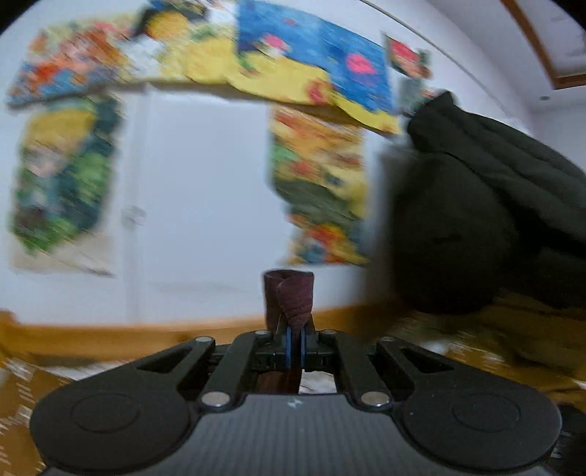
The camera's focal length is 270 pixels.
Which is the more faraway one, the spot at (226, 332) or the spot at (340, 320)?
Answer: The spot at (340, 320)
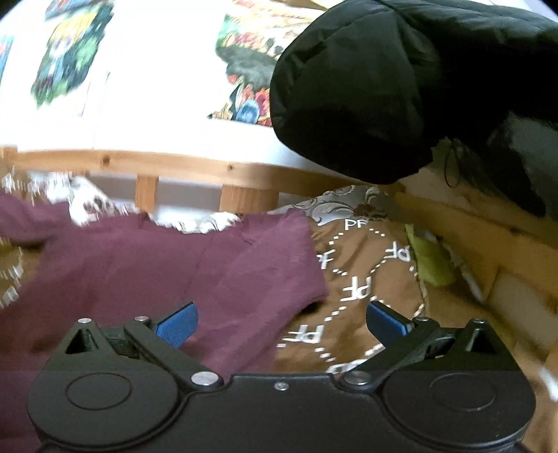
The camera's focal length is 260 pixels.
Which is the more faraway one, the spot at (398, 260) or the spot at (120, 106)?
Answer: The spot at (120, 106)
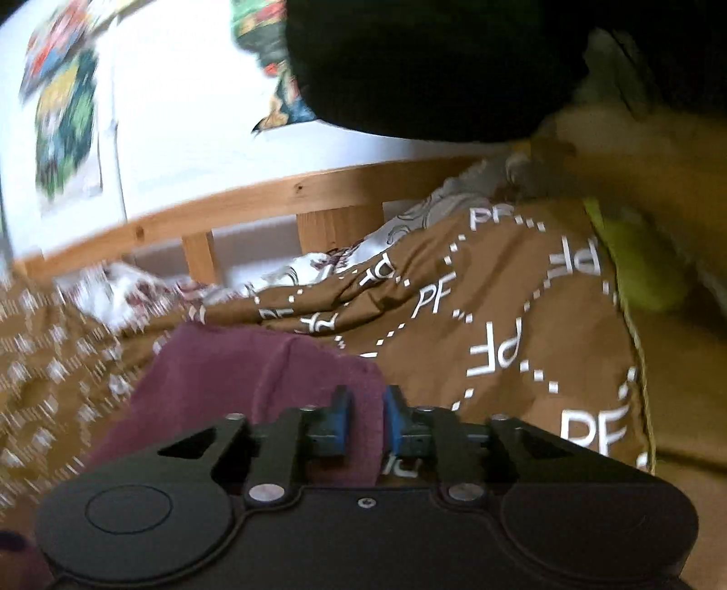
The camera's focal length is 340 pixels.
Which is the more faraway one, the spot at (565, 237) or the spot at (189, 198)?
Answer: The spot at (189, 198)
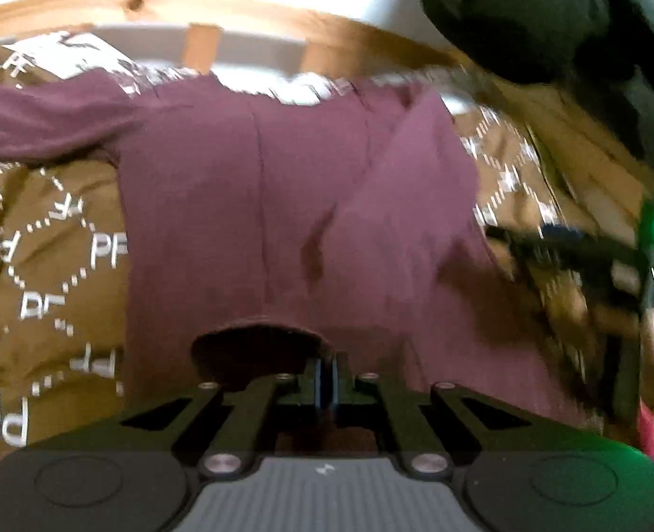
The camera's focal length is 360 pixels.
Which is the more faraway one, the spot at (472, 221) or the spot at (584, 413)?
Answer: The spot at (472, 221)
